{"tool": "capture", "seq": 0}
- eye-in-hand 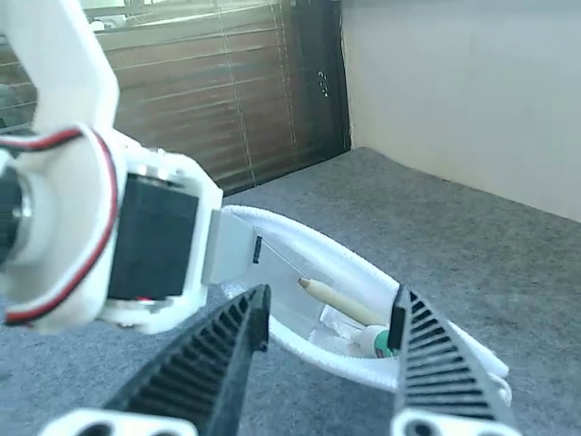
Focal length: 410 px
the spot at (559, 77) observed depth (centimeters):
40.8
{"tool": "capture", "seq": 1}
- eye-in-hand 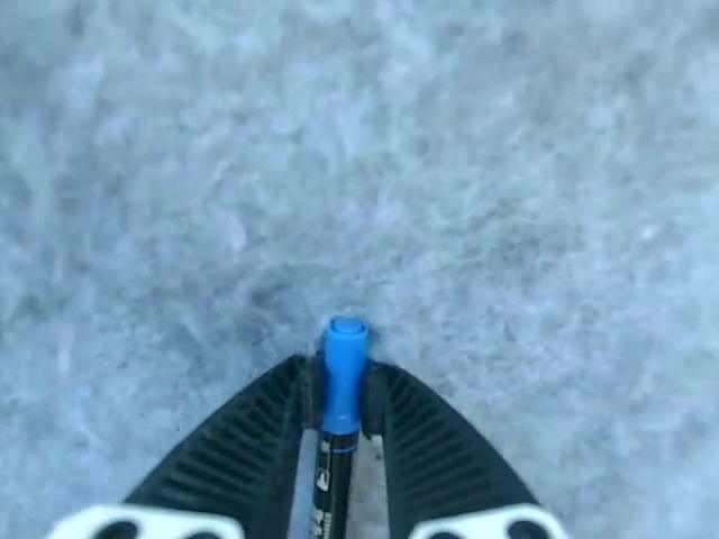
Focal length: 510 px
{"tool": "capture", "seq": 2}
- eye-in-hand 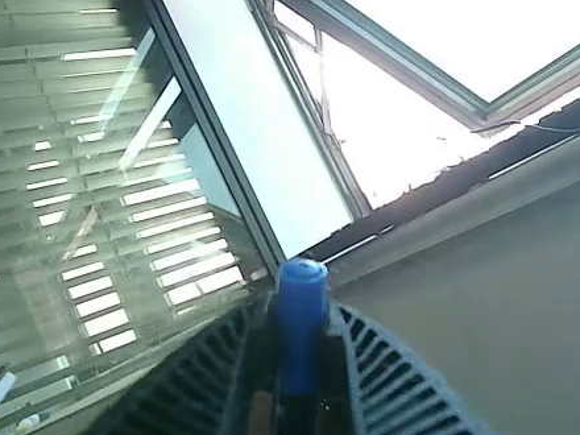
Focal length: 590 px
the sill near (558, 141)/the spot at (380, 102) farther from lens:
spot at (380, 102)
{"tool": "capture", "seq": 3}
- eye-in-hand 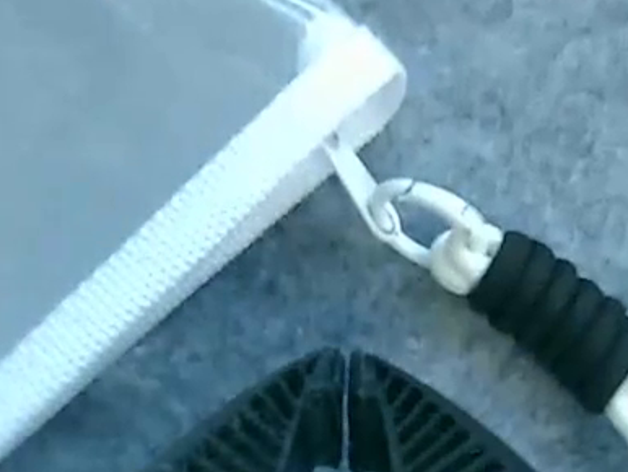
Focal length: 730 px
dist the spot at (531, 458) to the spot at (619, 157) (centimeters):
5.9
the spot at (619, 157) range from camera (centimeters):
13.5
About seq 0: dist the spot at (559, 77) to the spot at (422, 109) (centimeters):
18.9
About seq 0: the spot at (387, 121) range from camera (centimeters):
64.5
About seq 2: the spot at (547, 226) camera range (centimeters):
47.4
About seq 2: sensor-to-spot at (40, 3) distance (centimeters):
85.8
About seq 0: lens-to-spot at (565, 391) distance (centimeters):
27.9
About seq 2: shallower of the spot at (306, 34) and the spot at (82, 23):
spot at (82, 23)
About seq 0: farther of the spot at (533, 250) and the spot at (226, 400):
spot at (533, 250)
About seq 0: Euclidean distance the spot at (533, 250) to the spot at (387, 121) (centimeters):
31.2
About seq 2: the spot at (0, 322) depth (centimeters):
69.3
